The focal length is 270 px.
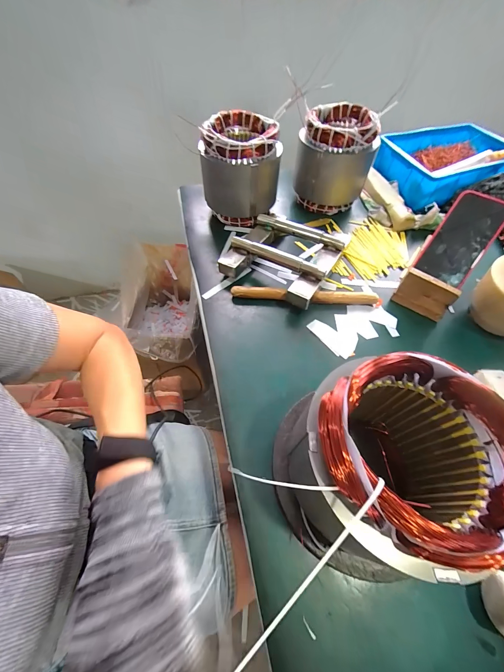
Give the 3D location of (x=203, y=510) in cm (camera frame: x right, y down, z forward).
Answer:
(-8.0, 28.9, 44.7)

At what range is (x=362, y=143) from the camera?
1.633 feet

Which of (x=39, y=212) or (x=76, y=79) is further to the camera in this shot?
(x=39, y=212)

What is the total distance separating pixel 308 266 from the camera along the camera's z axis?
436 millimetres

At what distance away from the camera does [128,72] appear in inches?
34.35

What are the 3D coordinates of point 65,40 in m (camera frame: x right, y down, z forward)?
(-0.645, -1.020, 0.887)

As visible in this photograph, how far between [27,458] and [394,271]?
59.1 centimetres

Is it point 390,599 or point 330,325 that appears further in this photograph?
point 330,325

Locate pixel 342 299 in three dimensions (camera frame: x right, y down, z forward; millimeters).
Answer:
(156, -62, 465)

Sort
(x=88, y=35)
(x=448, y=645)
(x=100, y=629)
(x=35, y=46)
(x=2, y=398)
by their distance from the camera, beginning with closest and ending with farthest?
(x=100, y=629) → (x=2, y=398) → (x=448, y=645) → (x=88, y=35) → (x=35, y=46)

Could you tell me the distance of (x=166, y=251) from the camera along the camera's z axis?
108.3 cm

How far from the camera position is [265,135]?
452 millimetres

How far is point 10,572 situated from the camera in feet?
0.597

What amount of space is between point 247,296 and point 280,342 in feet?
0.328

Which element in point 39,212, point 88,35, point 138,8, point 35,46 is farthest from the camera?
point 39,212

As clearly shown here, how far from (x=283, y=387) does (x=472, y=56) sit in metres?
1.557

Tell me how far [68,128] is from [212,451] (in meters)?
1.597

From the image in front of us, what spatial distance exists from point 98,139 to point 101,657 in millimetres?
1665

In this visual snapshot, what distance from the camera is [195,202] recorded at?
625 mm

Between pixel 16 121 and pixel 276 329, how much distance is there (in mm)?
1747

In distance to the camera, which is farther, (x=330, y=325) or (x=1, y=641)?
(x=330, y=325)

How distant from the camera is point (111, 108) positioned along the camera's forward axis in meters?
1.054

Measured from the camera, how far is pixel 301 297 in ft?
1.384
